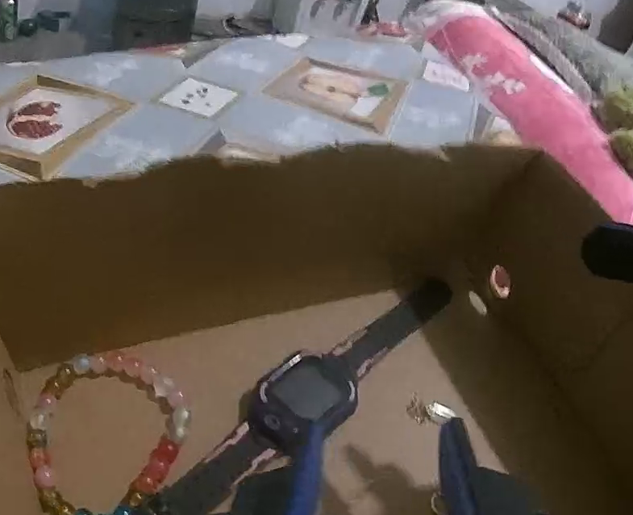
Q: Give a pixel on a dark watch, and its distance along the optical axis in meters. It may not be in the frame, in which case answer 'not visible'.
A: (297, 399), 0.228 m
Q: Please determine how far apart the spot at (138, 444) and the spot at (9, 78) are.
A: Around 0.397 m
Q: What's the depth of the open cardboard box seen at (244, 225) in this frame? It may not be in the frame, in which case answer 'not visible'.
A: Around 0.218 m
